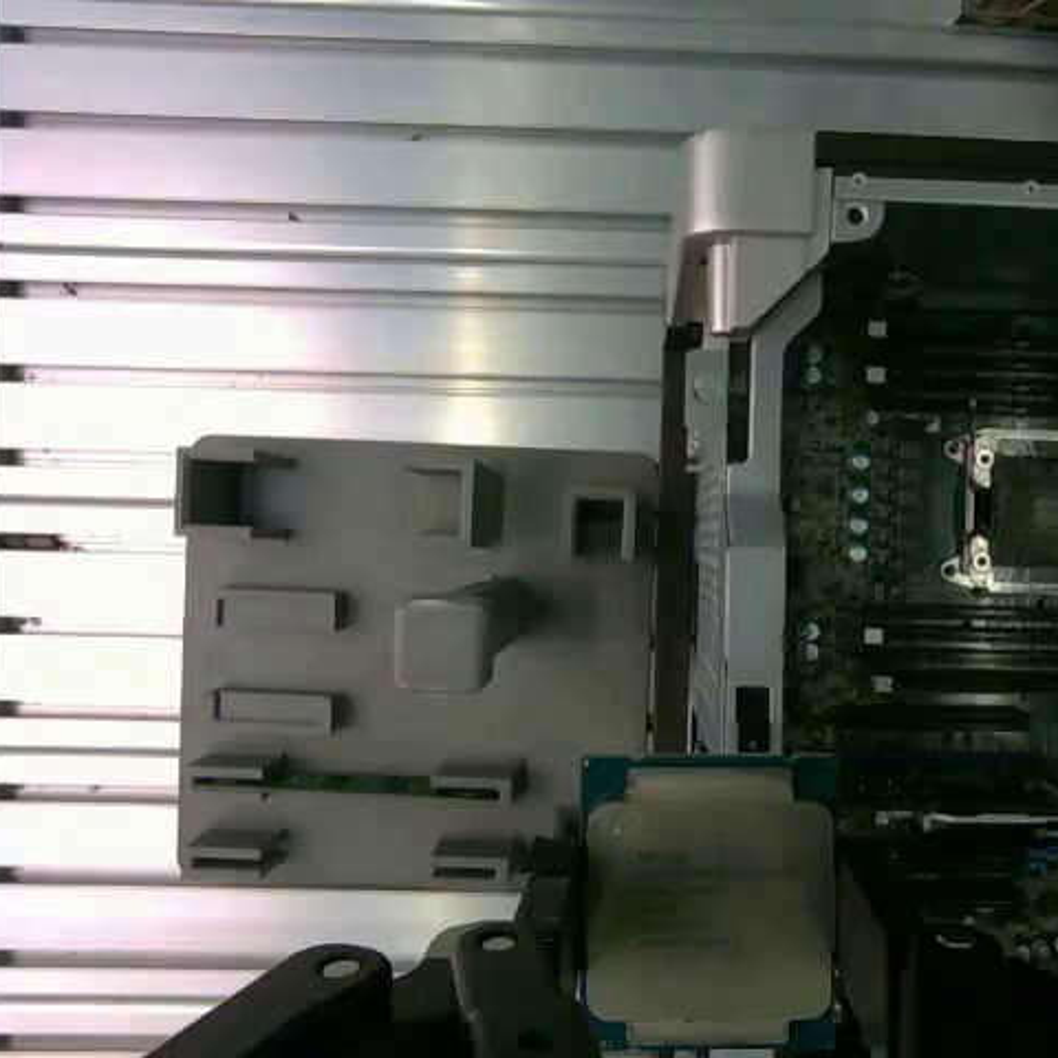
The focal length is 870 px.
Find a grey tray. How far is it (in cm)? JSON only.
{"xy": [375, 554], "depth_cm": 40.5}
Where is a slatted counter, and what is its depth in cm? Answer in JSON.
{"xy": [287, 221], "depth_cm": 40.8}
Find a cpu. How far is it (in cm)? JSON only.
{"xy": [708, 913], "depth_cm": 14.5}
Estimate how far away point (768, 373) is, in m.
0.263
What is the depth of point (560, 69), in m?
0.410
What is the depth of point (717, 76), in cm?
41.1
